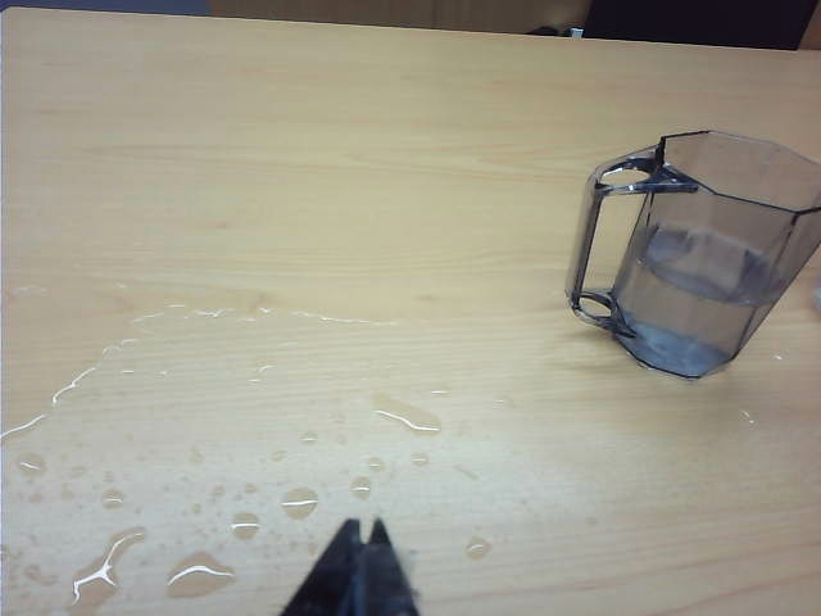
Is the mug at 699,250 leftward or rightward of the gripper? Right.
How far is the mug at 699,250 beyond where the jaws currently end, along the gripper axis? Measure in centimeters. 17.2 cm.
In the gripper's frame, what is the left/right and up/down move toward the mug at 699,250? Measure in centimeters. Right by 12.9 cm, down by 2.2 cm.
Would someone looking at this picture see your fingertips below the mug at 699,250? Yes.
